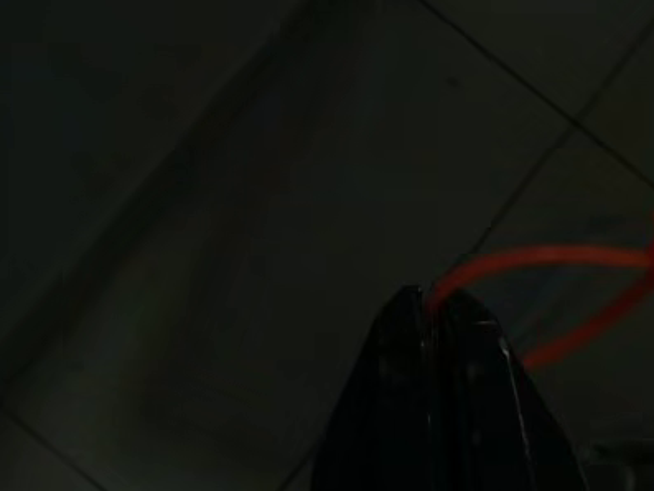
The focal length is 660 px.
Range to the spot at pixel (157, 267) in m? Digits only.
0.674
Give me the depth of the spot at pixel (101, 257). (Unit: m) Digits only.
0.625
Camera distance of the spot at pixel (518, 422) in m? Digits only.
0.075
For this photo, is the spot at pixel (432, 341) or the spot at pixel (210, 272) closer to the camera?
spot at pixel (432, 341)
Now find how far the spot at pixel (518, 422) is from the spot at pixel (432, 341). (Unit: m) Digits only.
0.019
